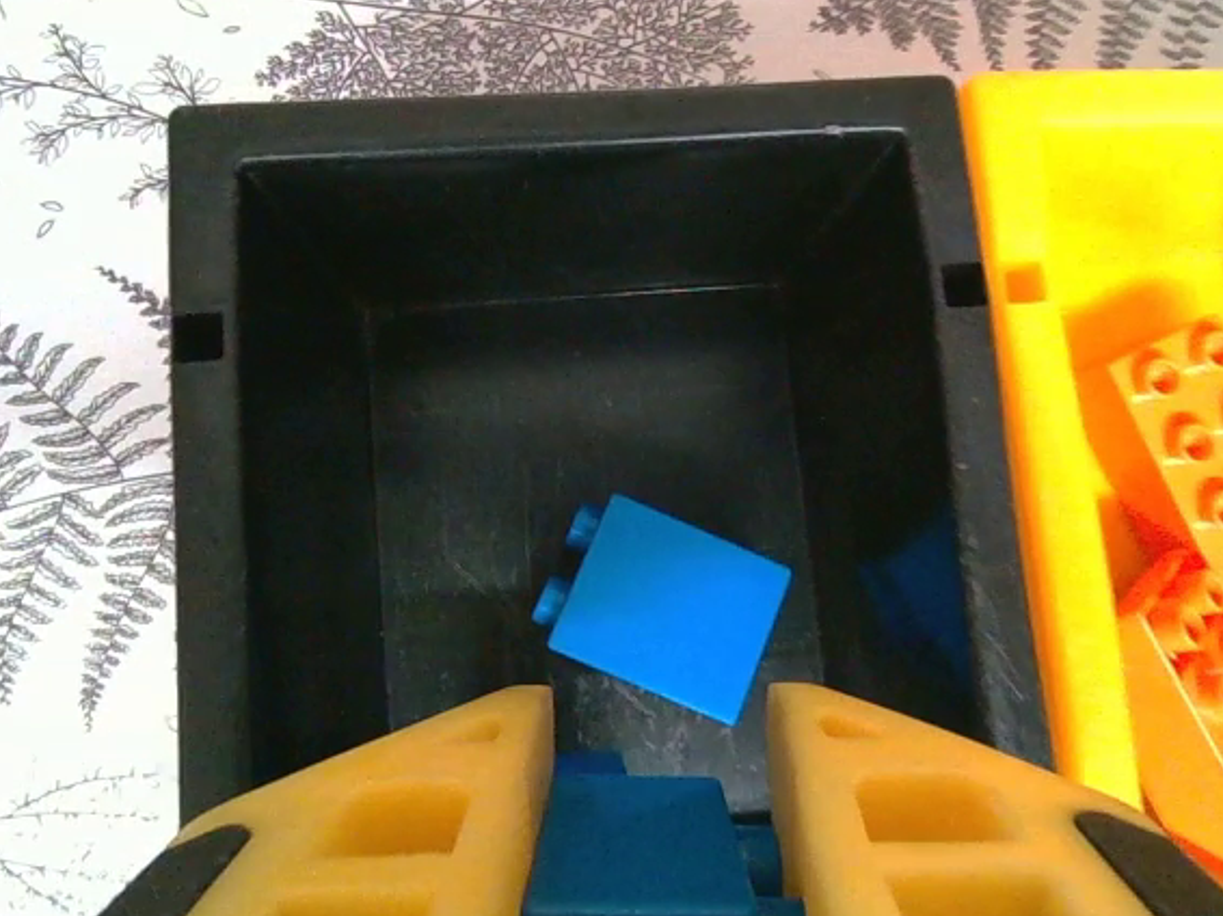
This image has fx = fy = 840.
### How wide does the lighter blue brick at (666, 605) measure?
(A) 8.2 cm
(B) 3.8 cm
(C) 5.6 cm
(B) 3.8 cm

### Which is closer to where the photo was taken from, the dark blue brick at (636, 847) or the black bin at (204, 437)?
(A) the dark blue brick
(B) the black bin
(A) the dark blue brick

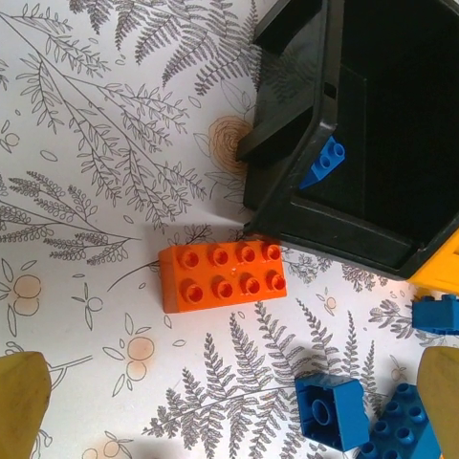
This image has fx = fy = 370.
### How wide does the red-orange brick at (223, 275) measure?
(A) 3.1 cm
(B) 1.6 cm
(A) 3.1 cm

### Which is closer to where the photo was taken from, the black bin at (376, 125) or the red-orange brick at (223, 275)?
(A) the red-orange brick
(B) the black bin
(A) the red-orange brick

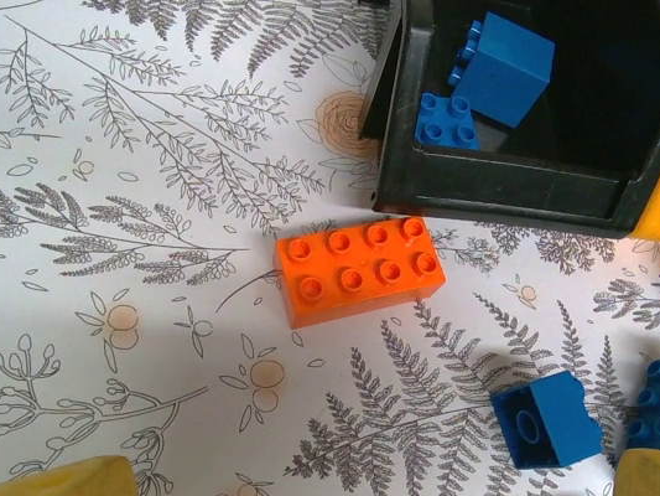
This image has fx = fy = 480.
### How wide does the red-orange eight-stud plastic brick at (359, 268) measure?
(A) 1.8 cm
(B) 3.4 cm
(B) 3.4 cm

### Which is closer to where the photo was taken from, the small loose blue plastic cube at (546, 423) or the black open-top plastic bin at (498, 205)?
(A) the small loose blue plastic cube
(B) the black open-top plastic bin
(A) the small loose blue plastic cube

